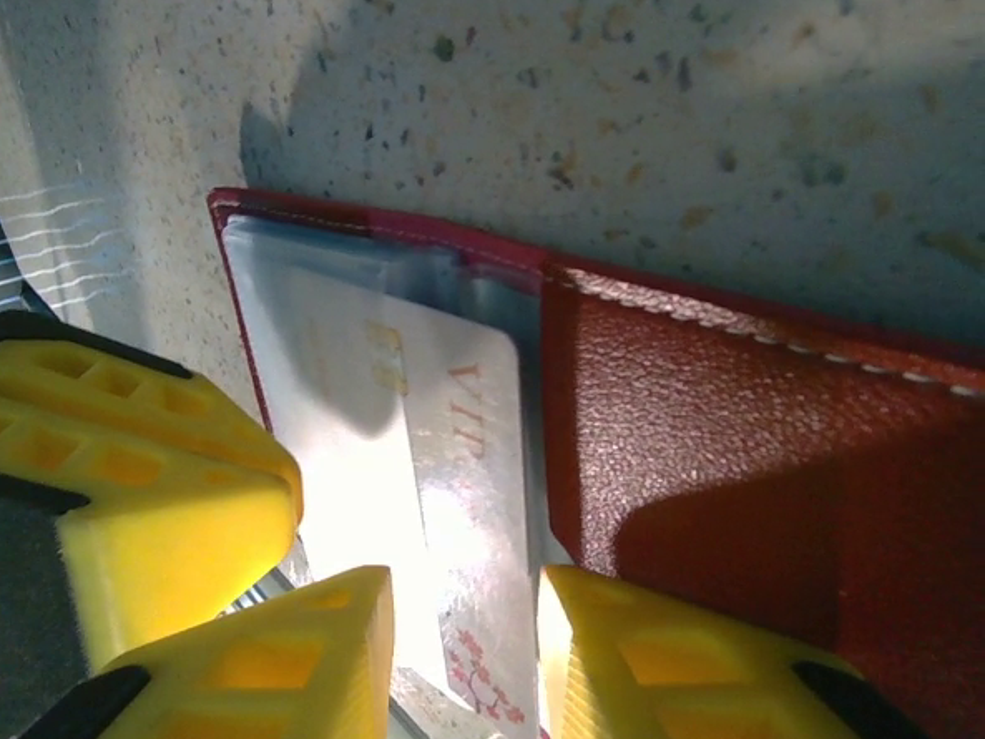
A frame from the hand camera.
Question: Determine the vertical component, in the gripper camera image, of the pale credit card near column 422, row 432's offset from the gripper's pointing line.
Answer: up: 1.5 centimeters

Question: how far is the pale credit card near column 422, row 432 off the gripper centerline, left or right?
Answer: left: 0.7 centimeters

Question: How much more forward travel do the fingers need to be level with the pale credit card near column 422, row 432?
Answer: 2.1 centimeters

